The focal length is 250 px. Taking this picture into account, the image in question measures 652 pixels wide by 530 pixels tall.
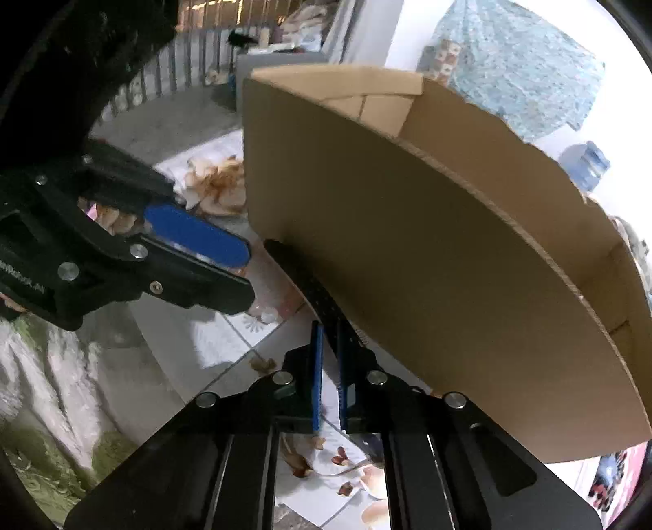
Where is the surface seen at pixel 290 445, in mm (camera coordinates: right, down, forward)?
(-28, 116, 134)

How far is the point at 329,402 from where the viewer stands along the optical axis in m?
0.15

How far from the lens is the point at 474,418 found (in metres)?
0.06

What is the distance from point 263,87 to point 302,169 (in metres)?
0.05

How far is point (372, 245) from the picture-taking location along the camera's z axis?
0.350 feet

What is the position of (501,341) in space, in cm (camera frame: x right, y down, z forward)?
(6.9, 3.0, 8.3)

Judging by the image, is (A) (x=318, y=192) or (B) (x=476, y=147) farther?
(B) (x=476, y=147)

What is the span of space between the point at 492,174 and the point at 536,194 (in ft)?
0.17

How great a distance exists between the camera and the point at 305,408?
2.82 inches

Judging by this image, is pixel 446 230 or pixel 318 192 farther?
pixel 318 192

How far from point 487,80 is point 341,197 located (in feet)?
7.03

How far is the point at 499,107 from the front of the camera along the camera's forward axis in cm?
130.2

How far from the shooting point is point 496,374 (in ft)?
0.31

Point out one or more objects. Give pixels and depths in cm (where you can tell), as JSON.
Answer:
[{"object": "perforated dark strap", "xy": [310, 286], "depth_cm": 14.0}, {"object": "blue water bottle", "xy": [585, 164]}]

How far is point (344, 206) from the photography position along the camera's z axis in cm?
10.5

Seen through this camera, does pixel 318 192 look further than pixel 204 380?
No

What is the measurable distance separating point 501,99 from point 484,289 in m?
2.12

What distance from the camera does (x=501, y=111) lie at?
1.31m
